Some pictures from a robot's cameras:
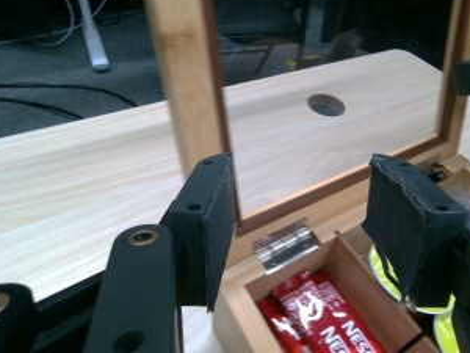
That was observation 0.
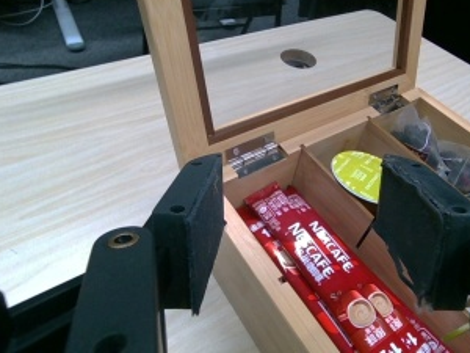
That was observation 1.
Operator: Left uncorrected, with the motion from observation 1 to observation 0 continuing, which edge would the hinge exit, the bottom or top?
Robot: bottom
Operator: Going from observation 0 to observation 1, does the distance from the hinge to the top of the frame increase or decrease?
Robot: decrease
